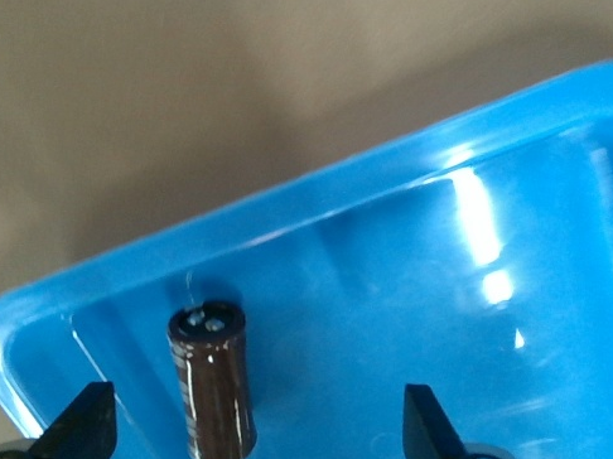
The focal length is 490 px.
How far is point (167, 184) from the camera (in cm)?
18.3
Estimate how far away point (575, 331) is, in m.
0.186
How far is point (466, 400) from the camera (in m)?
0.203
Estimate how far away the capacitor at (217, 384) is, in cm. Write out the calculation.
Physical size ≈ 2.6 cm
Edges: (180, 388), (248, 382)
Apparent size = √((248 − 180)² + (388 − 382)²) = 68 px
Depth = focal length × physical size / apparent size = 490 × 2.6 / 68 = 18.7 cm
